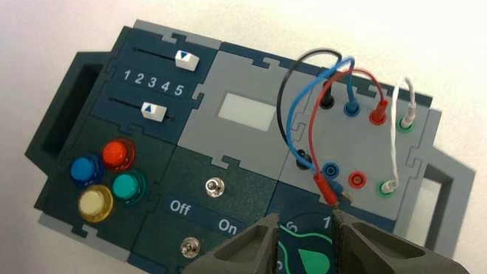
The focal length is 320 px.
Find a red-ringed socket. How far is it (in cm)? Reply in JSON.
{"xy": [358, 180], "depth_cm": 25.4}
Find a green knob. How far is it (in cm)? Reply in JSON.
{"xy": [314, 262], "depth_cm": 22.7}
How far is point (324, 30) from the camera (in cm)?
38.6
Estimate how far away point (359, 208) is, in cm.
25.1
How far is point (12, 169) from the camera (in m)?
0.407
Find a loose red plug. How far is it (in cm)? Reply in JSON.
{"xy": [326, 190], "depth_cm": 23.6}
